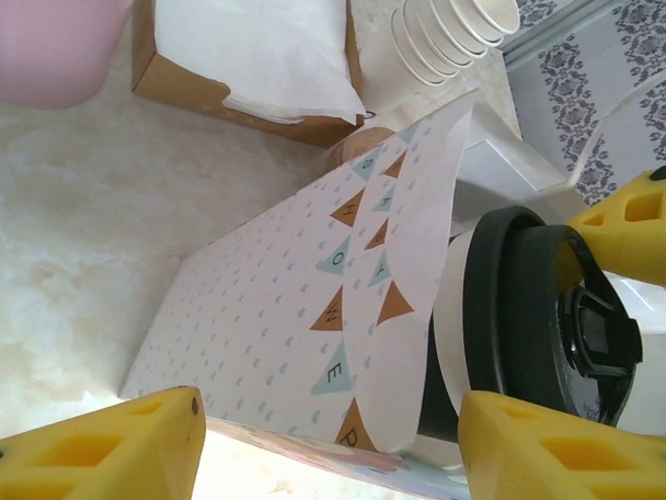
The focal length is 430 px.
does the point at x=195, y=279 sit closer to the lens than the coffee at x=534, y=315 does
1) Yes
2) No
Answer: 2
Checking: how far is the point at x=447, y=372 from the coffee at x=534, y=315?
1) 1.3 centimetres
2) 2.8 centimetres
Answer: 2
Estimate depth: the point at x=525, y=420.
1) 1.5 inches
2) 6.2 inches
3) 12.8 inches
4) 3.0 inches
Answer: 4
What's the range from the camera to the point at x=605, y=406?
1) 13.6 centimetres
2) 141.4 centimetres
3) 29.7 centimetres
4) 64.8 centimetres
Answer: 1
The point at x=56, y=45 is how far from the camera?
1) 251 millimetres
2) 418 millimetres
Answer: 1
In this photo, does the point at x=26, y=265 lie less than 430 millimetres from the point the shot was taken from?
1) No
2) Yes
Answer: 2
